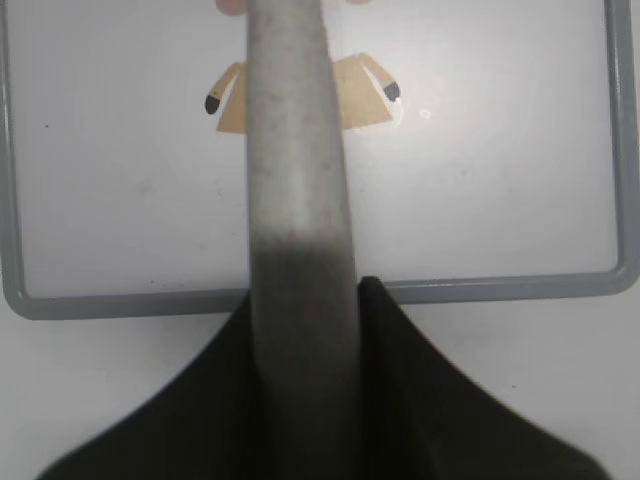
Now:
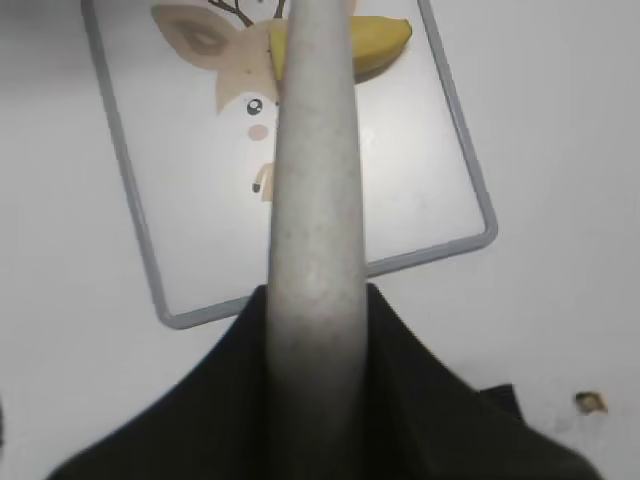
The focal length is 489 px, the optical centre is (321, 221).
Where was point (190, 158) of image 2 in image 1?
[100, 30]
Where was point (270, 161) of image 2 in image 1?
[242, 63]
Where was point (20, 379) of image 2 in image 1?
out of view
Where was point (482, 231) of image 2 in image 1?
[611, 268]
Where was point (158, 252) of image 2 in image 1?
[28, 190]
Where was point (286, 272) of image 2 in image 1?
moved
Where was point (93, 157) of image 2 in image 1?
out of view
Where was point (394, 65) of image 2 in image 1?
out of view
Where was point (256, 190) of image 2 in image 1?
[212, 110]
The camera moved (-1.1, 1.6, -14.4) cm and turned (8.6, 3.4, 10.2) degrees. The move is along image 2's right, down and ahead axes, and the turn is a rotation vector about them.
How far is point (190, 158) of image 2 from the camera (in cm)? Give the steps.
Same point in image 1: (100, 30)
Lens distortion: small
Corrected for the turn = (100, 30) rotated by (-8.6, -3.4, -10.2) degrees = (50, 149)
Disparity in x = 50 - 190 = -140 px
Pixels from centre = 50 - 321 = -271 px
Depth = (focal length * move right - pixels from centre * move ahead) / disparity = (489 * (-1.1) - (-271) * (-14.4)) / (-140) = (-537.9 - 3902.4) / (-140) = -4440.3 / (-140) = 31.7 cm
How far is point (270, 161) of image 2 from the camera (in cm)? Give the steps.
Same point in image 1: (242, 63)
Lens distortion: small
Corrected for the turn = (242, 63) rotated by (-8.6, -3.4, -10.2) degrees = (195, 157)
Disparity in x = 195 - 270 = -75 px
Pixels from centre = 195 - 321 = -126 px
Depth = (focal length * move right - pixels from centre * move ahead) / disparity = (489 * (-1.1) - (-126) * (-14.4)) / (-75) = (-537.9 - 1814.4) / (-75) = -2352.3 / (-75) = 31.4 cm
